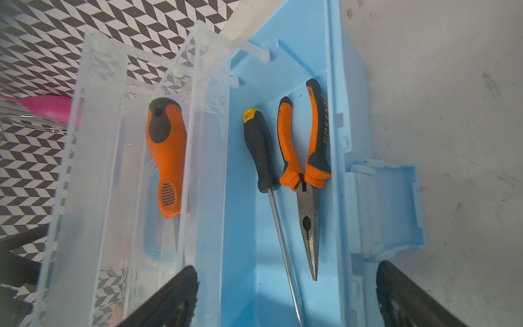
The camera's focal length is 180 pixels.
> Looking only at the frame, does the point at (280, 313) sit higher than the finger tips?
No
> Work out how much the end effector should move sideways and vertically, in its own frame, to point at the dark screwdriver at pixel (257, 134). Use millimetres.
Left: 16 mm, up: 26 mm
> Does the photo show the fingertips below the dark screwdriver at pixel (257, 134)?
Yes
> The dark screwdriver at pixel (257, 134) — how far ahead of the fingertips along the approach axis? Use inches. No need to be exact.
5 in
